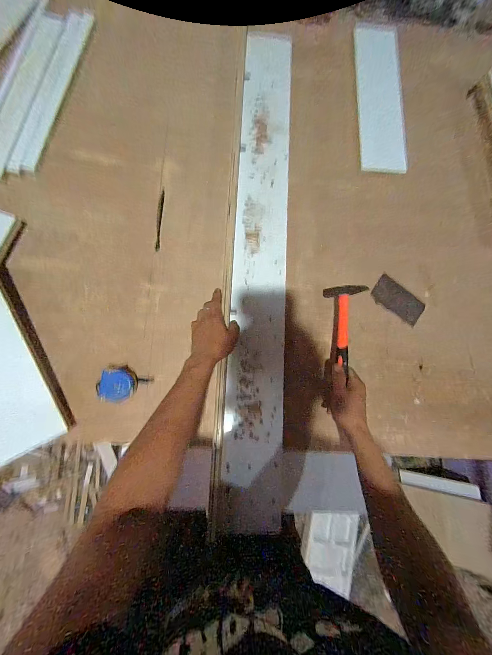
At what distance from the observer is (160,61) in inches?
26.80

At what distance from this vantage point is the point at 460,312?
0.627 meters

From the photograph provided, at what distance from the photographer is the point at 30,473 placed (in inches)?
47.59

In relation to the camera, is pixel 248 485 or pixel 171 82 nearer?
pixel 248 485

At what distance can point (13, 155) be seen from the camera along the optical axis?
58.6 cm

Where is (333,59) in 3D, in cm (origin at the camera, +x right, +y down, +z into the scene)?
(23.1, -70.4, 68.1)

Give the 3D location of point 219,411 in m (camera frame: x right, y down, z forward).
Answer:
(-0.053, 0.166, 0.509)

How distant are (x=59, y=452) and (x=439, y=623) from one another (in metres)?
1.438

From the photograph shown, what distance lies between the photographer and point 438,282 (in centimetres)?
64.1

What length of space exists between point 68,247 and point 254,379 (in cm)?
51.0

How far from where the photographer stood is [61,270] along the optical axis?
57.2 centimetres

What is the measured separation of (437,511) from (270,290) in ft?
4.193

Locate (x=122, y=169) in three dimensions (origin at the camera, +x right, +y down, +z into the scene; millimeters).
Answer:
(-300, -384, 628)

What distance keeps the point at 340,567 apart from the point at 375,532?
1038mm

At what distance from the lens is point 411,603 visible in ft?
1.115

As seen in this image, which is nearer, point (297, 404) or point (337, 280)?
point (297, 404)

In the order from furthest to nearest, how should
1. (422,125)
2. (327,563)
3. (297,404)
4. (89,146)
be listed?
(327,563) → (422,125) → (89,146) → (297,404)

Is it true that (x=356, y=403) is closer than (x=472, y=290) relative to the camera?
Yes

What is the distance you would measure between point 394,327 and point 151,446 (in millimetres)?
571

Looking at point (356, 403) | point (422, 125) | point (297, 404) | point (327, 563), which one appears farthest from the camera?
point (327, 563)

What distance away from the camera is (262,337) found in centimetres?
57.0

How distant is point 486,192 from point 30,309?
112.5 centimetres

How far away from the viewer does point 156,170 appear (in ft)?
2.078
